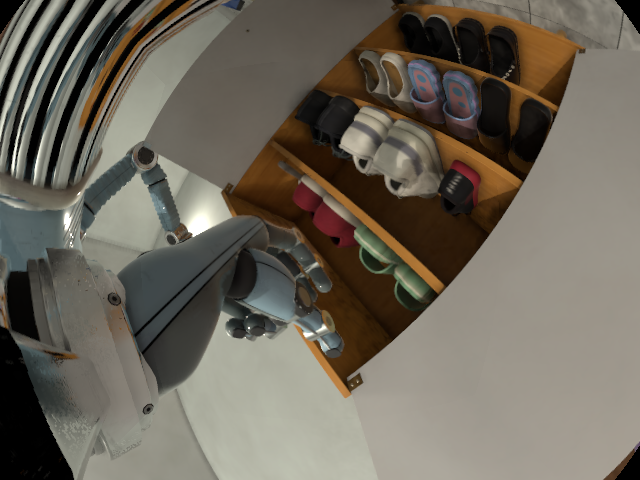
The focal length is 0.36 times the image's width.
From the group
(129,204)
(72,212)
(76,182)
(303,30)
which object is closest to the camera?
(76,182)

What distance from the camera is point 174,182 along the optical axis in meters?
1.947

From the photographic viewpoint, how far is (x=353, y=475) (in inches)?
20.07

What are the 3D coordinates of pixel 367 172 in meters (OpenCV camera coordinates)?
(0.111, -0.158, 0.512)

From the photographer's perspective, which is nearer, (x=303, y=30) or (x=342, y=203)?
(x=342, y=203)

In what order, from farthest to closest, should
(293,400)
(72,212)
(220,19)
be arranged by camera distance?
(220,19) > (293,400) > (72,212)

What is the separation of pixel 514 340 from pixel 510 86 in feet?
1.468

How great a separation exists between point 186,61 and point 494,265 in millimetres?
2294

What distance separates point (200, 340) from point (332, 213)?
416 millimetres

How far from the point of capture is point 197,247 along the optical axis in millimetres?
80

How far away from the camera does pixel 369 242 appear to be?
402 millimetres

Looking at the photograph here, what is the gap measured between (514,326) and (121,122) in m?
2.459

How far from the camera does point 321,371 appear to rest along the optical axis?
2.330 ft

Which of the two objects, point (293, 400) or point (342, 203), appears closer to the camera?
point (342, 203)

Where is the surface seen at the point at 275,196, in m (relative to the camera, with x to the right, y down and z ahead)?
(-0.154, -0.151, 0.774)

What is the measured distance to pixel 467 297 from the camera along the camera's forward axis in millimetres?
239

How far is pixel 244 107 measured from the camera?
1.749 ft

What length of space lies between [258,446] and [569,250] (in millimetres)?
1297

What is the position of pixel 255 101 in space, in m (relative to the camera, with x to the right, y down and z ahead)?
(-0.178, -0.382, 0.536)

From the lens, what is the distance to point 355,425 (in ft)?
1.913

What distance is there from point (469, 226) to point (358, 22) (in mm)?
709

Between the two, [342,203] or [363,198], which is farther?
[363,198]

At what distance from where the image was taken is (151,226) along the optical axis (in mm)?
2049
